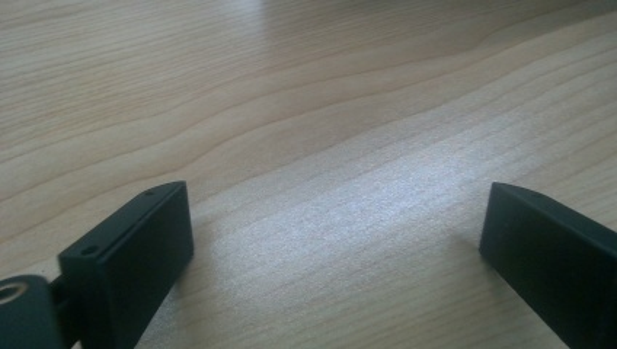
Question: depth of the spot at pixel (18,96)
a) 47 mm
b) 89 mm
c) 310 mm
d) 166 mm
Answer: d) 166 mm

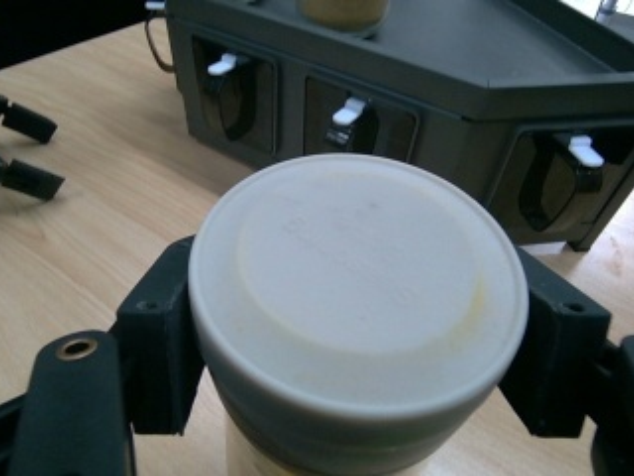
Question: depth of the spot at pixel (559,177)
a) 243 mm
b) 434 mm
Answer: a) 243 mm

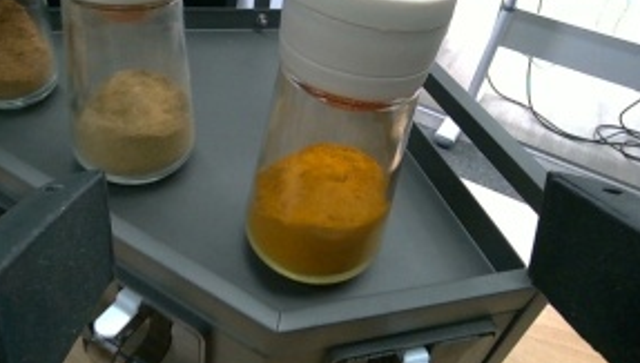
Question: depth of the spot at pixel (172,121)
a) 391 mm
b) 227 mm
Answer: b) 227 mm

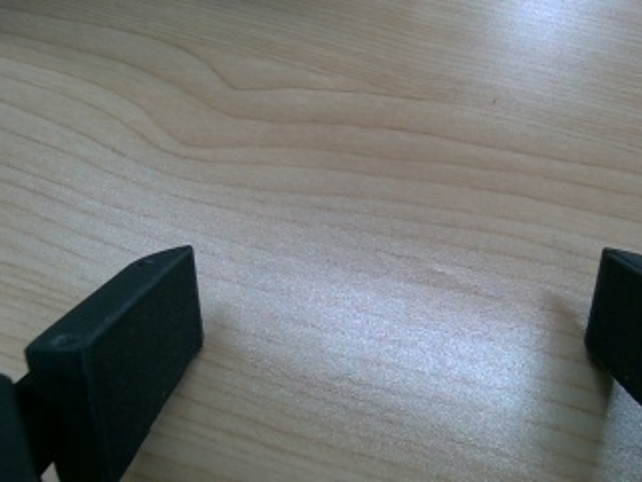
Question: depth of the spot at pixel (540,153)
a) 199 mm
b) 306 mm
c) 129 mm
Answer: c) 129 mm

